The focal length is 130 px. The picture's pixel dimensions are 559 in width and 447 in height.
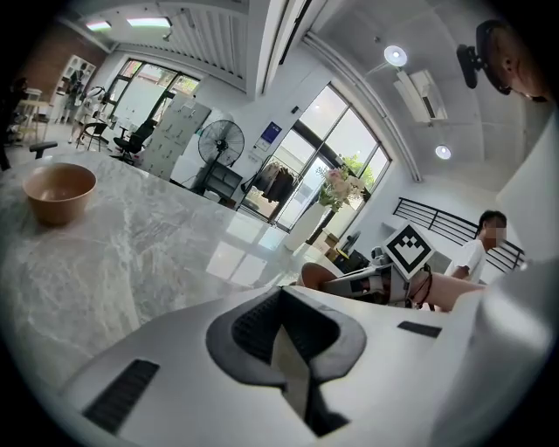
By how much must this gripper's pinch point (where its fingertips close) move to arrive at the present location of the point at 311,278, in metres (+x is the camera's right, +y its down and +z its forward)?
(0.049, 0.045, 0.115)

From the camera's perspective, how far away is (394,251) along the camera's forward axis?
152mm

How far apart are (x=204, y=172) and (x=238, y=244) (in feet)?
8.53

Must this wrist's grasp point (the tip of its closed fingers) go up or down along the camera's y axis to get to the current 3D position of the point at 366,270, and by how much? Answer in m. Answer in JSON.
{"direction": "down", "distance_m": 0.024}

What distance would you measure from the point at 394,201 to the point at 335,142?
350.1 cm

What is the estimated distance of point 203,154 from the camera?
7.007ft

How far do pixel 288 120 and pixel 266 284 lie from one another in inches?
138.50

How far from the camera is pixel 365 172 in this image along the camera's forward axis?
3887mm

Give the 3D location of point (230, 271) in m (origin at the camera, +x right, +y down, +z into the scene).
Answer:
(-0.091, 0.089, 0.225)

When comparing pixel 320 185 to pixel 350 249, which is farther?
pixel 350 249

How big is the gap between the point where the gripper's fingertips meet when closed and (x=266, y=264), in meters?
0.22

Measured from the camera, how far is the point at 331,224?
171.47 inches

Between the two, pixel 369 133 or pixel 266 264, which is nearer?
pixel 266 264

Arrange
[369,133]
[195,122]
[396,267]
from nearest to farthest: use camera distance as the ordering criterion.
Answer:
[396,267] < [195,122] < [369,133]

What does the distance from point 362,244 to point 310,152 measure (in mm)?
3881

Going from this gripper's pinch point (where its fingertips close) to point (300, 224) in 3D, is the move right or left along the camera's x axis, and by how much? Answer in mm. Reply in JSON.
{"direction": "right", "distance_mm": 73}

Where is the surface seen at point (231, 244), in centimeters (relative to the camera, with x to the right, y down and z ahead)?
(-11.7, 4.9, 30.3)

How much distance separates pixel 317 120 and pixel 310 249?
377.8 centimetres

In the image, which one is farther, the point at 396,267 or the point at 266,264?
the point at 266,264

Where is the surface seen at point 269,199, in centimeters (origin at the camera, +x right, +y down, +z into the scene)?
(-23.4, -54.0, 292.3)

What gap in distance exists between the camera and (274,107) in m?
2.46

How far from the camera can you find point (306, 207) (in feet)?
12.69

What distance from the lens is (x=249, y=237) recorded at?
39.1cm

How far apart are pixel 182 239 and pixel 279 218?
11.813 feet

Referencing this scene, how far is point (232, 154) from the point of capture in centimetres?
244.3

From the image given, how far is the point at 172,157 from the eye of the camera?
2.01 metres

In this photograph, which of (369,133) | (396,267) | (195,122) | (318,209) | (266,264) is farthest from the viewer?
(369,133)
